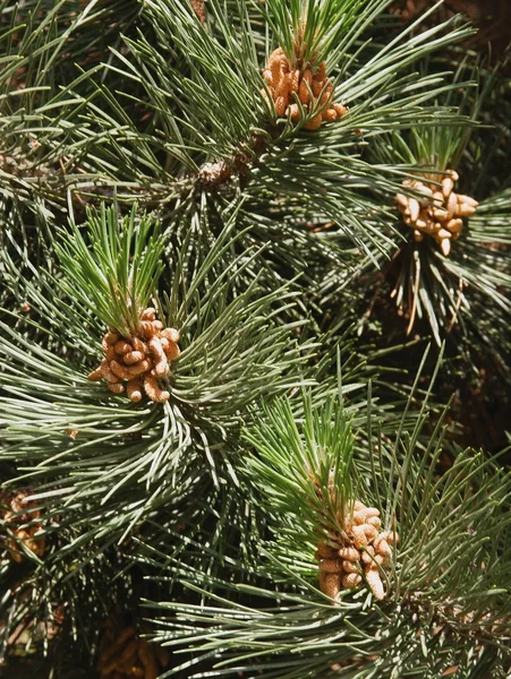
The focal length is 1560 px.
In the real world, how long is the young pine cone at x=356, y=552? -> 47 millimetres
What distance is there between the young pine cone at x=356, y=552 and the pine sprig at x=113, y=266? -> 180 millimetres
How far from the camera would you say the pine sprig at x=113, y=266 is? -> 745 millimetres
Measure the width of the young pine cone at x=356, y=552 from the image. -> 33 millimetres
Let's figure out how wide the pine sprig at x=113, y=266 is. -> 47 millimetres
